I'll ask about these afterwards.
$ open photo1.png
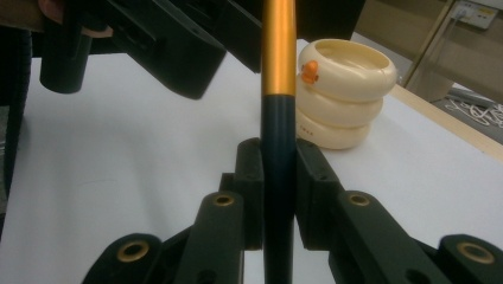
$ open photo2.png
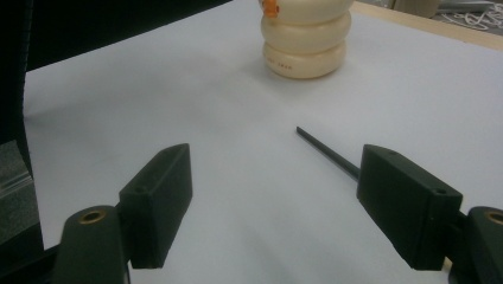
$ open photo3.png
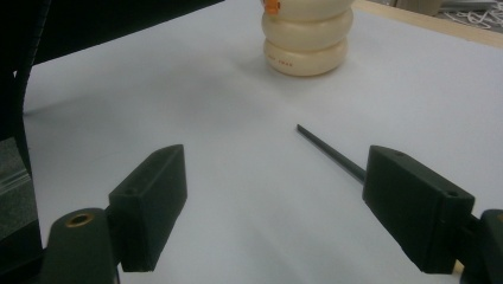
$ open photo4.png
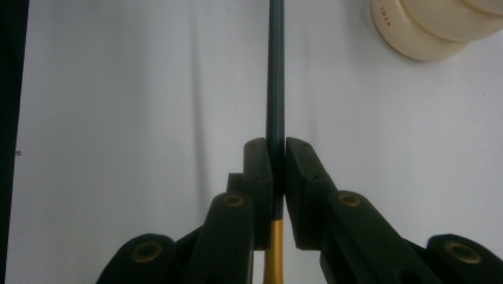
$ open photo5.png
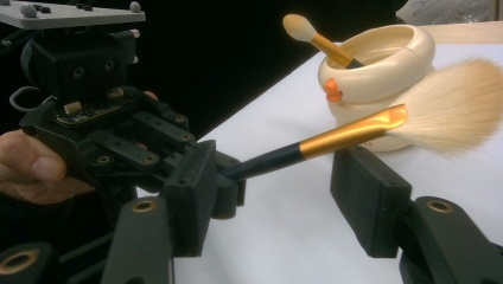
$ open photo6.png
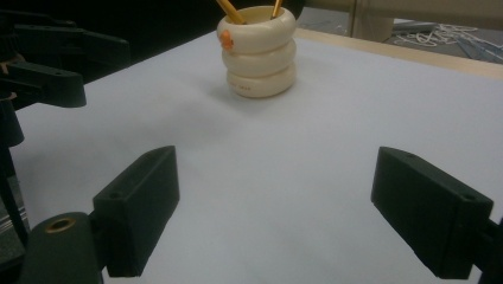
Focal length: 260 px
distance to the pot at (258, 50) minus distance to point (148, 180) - 0.234 m
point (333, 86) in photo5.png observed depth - 0.238 m
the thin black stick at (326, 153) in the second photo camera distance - 0.227 m
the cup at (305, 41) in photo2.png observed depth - 0.268 m
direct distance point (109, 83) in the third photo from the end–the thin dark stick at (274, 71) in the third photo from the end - 0.142 m
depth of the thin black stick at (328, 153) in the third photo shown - 0.224 m
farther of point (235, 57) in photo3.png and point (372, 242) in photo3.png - point (235, 57) in photo3.png
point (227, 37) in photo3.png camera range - 0.398 m
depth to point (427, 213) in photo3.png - 0.070 m
